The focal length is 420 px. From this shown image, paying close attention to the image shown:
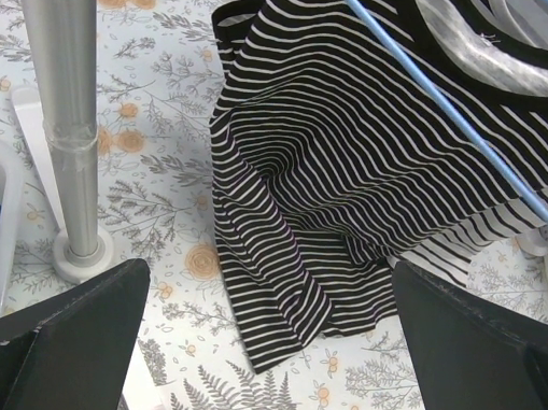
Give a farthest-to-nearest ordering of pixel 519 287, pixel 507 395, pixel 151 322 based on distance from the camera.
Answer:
pixel 519 287 → pixel 151 322 → pixel 507 395

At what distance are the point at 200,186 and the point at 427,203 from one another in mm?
251

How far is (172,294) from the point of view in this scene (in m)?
0.443

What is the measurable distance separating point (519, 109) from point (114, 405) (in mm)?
291

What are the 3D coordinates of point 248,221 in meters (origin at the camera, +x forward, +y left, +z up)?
(0.413, 0.025, -0.016)

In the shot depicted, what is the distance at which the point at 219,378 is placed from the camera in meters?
0.431

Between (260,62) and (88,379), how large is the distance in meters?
0.241

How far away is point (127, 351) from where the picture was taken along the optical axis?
0.130 metres

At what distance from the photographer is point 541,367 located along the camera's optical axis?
0.067 m

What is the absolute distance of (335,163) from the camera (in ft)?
1.254

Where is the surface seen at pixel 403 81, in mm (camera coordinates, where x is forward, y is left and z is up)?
(299, -91, 87)

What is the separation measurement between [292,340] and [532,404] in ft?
1.319

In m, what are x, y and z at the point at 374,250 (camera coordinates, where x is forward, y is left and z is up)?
(0.485, -0.115, -0.052)

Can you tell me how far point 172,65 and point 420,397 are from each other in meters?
0.509

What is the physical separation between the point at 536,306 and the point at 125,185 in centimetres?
58.9

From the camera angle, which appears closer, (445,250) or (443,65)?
(443,65)

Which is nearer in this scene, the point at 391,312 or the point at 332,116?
the point at 332,116

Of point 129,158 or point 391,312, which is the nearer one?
point 129,158

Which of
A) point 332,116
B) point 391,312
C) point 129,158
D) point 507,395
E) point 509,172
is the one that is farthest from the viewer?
point 391,312

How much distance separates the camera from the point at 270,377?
0.449 m

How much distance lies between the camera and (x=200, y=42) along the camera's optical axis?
0.556 m

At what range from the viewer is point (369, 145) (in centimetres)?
35.1

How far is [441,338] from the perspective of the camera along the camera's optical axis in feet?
0.352
